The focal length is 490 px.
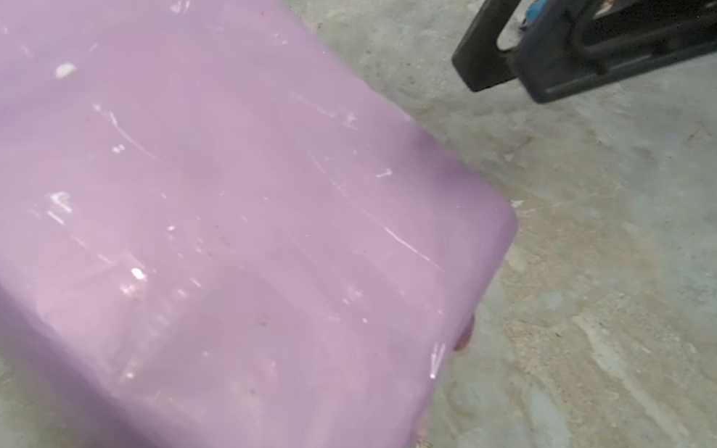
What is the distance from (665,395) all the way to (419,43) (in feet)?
1.041

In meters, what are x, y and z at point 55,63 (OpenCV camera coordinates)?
(-0.067, -0.034, 0.096)

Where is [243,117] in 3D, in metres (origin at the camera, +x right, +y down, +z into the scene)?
(-0.032, -0.027, 0.129)

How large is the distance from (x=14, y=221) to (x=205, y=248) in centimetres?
4.0

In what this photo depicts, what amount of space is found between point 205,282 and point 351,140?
0.229 feet

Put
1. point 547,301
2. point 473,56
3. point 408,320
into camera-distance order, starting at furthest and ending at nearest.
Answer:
point 547,301
point 473,56
point 408,320

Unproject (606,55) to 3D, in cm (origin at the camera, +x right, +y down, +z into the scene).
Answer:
(6.2, -4.2, 15.0)

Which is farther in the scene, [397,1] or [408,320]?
[397,1]

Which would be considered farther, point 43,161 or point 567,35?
point 567,35

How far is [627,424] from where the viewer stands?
0.715ft

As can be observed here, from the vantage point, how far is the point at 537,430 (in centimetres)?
20.9

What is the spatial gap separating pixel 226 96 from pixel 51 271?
0.065m

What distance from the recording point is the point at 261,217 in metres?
0.118

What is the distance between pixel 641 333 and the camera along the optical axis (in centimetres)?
25.2

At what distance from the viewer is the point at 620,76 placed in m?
0.152

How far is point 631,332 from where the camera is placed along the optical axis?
0.252 meters

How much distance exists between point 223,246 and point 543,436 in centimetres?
15.7

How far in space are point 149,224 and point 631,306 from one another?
236 millimetres

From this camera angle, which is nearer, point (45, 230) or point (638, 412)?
point (45, 230)

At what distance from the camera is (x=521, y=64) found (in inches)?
5.76

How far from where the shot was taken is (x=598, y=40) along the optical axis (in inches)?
5.94

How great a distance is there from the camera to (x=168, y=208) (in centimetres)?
10.2

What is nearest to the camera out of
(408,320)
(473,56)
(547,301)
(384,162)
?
(408,320)
